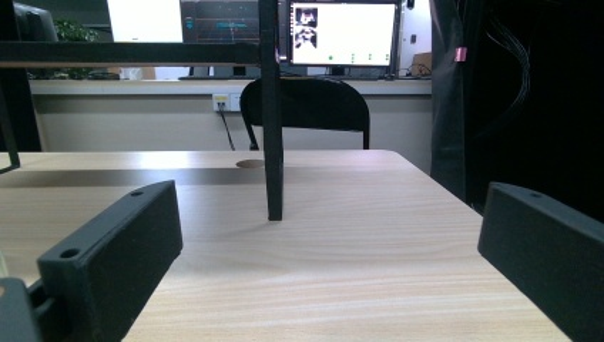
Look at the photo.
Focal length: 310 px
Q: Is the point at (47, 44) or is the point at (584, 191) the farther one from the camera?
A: the point at (584, 191)
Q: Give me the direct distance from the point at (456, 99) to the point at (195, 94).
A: 1191 mm
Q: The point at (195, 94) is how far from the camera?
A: 1544 mm
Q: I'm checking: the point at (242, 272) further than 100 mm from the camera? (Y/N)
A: Y
